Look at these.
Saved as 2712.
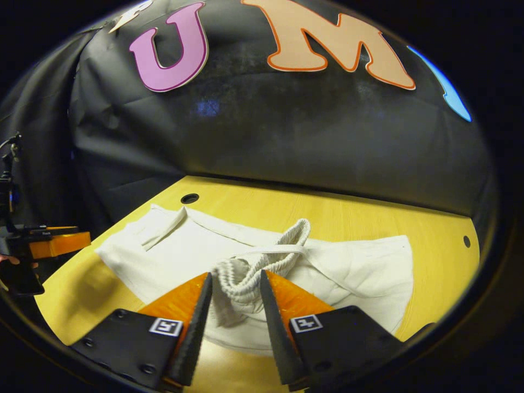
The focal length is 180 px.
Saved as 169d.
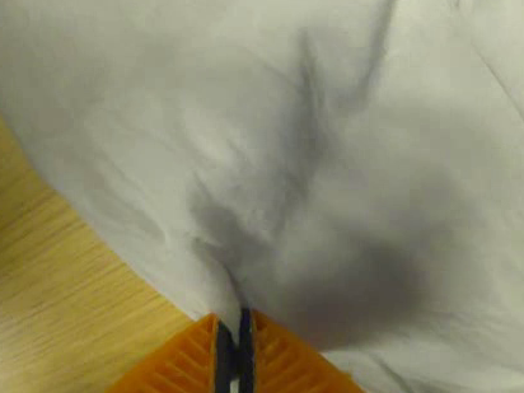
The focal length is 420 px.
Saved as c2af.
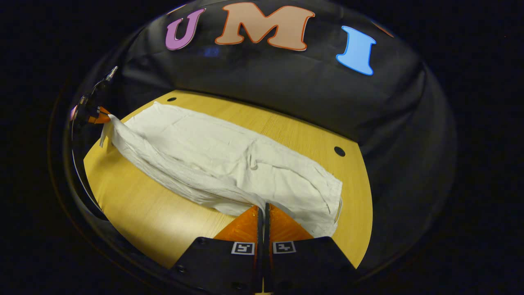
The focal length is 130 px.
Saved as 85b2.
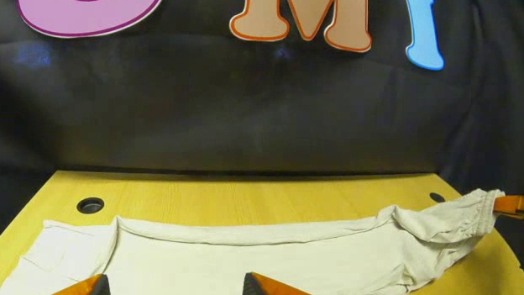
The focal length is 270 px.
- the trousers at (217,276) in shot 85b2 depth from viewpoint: 12.9 inches
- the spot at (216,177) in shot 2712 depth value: 22.7 inches
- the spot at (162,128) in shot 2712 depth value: 17.0 inches
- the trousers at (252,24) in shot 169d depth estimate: 6.2 inches
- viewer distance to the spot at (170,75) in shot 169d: 6.0 inches
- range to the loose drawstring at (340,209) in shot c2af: 11.2 inches
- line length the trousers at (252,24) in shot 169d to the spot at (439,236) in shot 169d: 5.2 inches
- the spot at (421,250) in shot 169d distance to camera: 6.7 inches
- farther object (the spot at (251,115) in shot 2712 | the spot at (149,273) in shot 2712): the spot at (251,115) in shot 2712
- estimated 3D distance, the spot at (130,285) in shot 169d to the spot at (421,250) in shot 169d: 4.8 inches
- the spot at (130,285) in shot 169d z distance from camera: 6.0 inches
